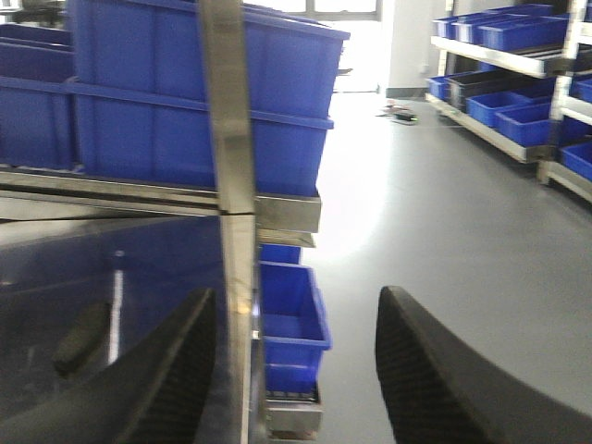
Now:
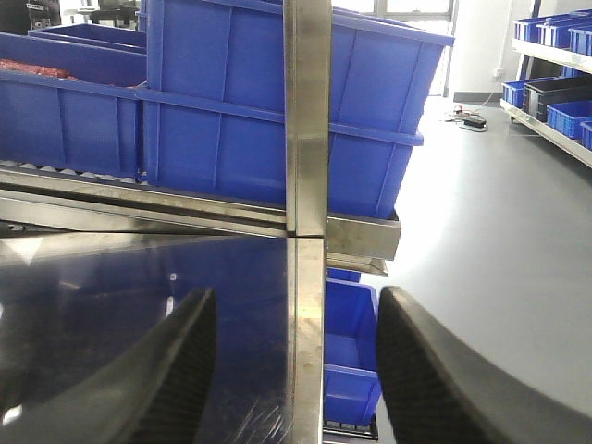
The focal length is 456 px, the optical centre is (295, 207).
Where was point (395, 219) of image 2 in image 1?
[316, 196]
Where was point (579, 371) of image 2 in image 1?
[498, 331]
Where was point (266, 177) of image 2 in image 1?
[199, 162]
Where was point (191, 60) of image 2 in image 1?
[118, 56]
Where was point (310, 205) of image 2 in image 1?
[238, 186]
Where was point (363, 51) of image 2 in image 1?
[277, 45]
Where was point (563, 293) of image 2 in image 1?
[484, 265]
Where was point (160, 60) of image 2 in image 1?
[89, 56]
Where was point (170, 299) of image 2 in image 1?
[110, 271]
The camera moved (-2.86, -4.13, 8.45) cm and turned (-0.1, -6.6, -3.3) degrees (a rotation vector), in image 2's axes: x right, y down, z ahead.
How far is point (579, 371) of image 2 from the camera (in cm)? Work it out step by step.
Match in image 1: (498, 331)
Lens distortion: small
With the camera's turn undone = (498, 331) rotated by (0.1, 6.6, 3.3) degrees = (556, 351)
Disparity in x = 556 - 579 = -23 px
Pixels from centre = 556 - 295 = 261 px
Depth = (focal length * move right - pixels from centre * move ahead) / disparity = (456 * (-2.86) - 261 * 8.45) / (-23) = (-1304.16 - 2205.45) / (-23) = -3509.61 / (-23) = 152.6 cm
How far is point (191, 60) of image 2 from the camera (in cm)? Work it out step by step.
Match in image 1: (118, 56)
Lens distortion: small
With the camera's turn undone = (118, 56) rotated by (0.1, 6.6, 3.3) degrees = (185, 52)
Disparity in y = 52 - 60 = -8 px, too small to triangulate
Estimated depth: about 71.7 cm
